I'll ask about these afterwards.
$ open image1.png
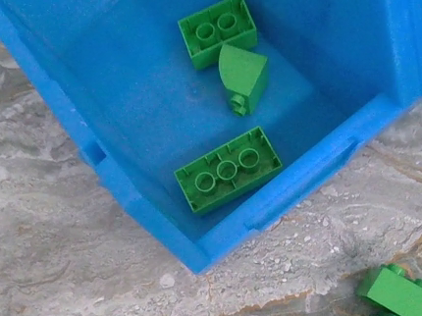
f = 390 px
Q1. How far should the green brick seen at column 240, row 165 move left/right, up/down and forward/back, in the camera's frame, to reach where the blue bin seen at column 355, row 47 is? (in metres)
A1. right 0.049, then up 0.054, then back 0.053

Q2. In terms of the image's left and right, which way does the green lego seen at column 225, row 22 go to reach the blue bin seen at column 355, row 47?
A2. right

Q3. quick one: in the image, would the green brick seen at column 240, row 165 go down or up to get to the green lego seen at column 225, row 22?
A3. up

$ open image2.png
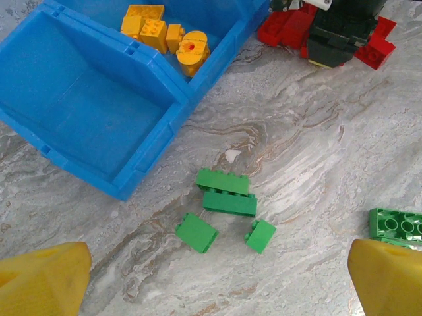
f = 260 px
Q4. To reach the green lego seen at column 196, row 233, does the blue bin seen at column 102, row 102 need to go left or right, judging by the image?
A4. right

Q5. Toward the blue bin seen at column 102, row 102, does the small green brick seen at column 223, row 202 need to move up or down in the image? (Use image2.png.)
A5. up

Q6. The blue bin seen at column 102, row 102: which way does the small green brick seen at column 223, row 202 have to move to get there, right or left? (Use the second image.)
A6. left

